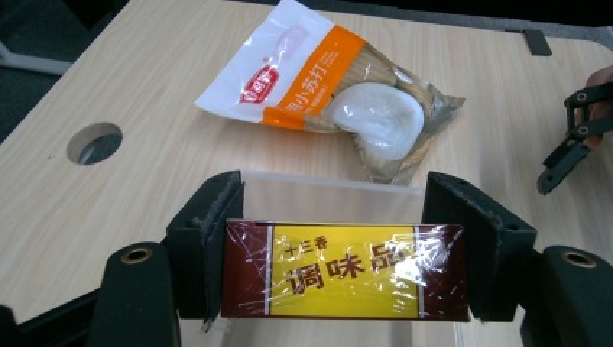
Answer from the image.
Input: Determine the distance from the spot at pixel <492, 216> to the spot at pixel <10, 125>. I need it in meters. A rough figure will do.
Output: That's roughly 1.66 m.
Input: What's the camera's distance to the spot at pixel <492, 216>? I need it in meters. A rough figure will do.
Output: 0.07 m from the camera.
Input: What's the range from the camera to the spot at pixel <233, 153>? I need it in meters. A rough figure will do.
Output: It's 0.28 m away.
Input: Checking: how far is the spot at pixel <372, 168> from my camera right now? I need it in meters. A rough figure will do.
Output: Roughly 0.24 m from the viewpoint.
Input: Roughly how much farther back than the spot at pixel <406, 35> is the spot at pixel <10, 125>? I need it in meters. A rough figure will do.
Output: Close to 0.84 m.
